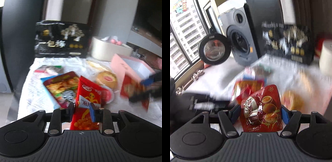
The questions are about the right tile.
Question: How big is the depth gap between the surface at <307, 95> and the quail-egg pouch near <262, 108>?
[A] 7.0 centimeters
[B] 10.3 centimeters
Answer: B

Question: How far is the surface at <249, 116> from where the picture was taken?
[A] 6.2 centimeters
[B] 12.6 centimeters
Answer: B

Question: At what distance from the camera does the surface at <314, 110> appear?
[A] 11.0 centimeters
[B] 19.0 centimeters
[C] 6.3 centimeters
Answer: B

